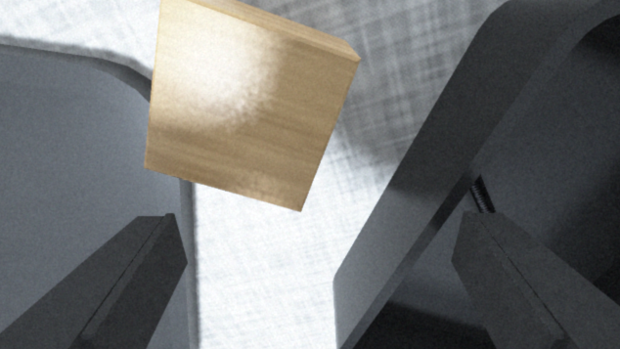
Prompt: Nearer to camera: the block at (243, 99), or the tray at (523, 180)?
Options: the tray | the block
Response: the block

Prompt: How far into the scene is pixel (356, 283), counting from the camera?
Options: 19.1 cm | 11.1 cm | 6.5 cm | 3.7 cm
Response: 11.1 cm

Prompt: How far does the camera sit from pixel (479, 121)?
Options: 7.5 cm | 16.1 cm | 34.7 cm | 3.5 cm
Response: 7.5 cm

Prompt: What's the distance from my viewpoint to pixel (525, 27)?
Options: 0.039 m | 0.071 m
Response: 0.071 m

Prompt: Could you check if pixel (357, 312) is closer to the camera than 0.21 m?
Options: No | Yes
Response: Yes

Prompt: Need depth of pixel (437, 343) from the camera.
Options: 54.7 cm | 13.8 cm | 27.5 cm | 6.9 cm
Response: 13.8 cm

